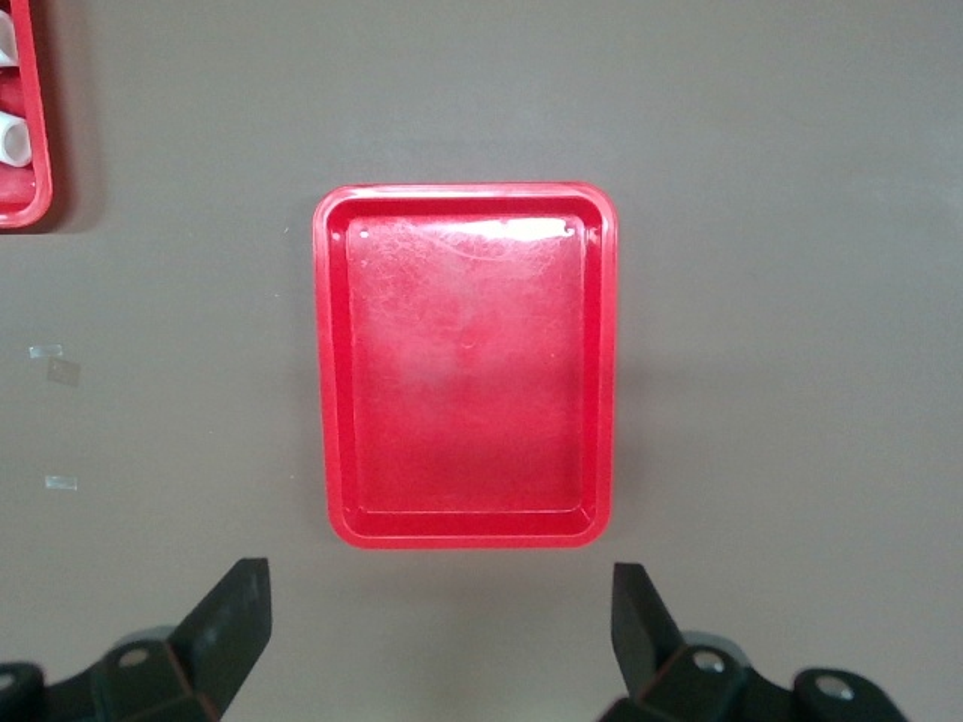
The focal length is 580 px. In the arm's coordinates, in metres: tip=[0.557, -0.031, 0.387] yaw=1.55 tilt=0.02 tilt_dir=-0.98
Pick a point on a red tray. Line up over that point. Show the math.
Red tray: at (462, 361)
Going straight down, the gripper lands at: (476, 374)
Error right in the picture ≈ -0.012 m
Error up in the picture ≈ 0.012 m
Picture right, in the arm's axes = (cos(yaw), sin(yaw)) = (cos(1.55), sin(1.55)) = (0.021, 1.000)
Picture up, in the arm's axes = (-sin(yaw), cos(yaw)) = (-1.000, 0.021)
Move = error right × picture right + error up × picture up = -0.012 × (0.021, 1.000) + 0.012 × (-1.000, 0.021) = (-0.012, -0.012) m
Goal = tip + move = (0.557, -0.031) + (-0.012, -0.012) = (0.545, -0.043) m
Length of the move = √((-0.012)² + (-0.012)²) = 0.017 m
Lined up already (within 0.02 m)? 0.017 < 0.02, so yes
